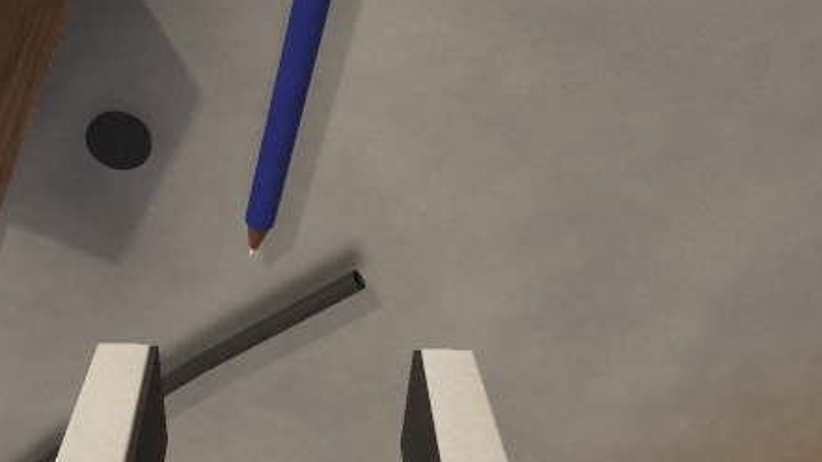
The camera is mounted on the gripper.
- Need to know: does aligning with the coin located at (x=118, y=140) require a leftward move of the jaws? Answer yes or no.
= Yes
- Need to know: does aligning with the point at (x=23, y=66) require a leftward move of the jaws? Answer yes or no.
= Yes
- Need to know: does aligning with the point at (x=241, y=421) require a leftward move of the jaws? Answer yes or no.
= Yes
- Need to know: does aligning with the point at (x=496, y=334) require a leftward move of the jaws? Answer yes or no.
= No
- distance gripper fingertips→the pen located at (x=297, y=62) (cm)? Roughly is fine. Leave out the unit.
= 11
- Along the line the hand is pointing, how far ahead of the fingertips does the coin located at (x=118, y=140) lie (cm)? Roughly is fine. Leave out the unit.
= 12
